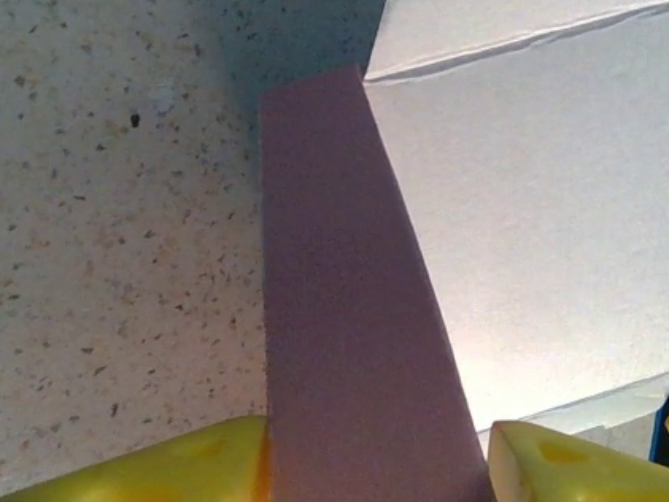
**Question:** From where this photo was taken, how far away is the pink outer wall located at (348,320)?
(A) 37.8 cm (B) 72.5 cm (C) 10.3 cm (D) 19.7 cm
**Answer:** (C) 10.3 cm

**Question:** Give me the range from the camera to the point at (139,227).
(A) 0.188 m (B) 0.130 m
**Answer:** (A) 0.188 m

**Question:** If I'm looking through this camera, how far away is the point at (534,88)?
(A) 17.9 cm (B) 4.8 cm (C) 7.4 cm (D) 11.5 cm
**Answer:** (A) 17.9 cm

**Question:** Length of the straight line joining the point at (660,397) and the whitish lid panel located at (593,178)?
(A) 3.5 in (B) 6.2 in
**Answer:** (B) 6.2 in

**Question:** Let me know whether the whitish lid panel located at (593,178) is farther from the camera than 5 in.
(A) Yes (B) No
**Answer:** (A) Yes

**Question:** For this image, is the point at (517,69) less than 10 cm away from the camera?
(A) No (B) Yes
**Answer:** (A) No

